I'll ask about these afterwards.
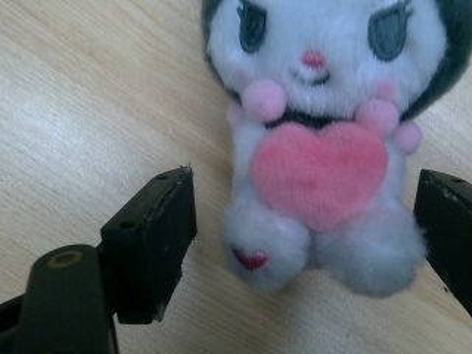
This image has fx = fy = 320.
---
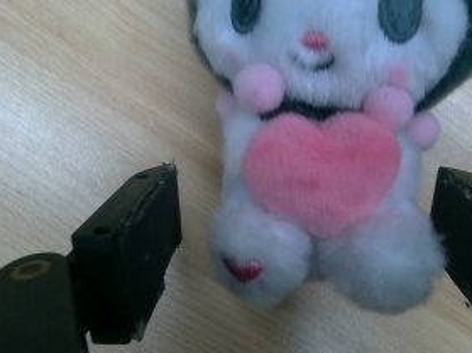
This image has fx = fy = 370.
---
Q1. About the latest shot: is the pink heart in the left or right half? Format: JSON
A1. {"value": "right"}

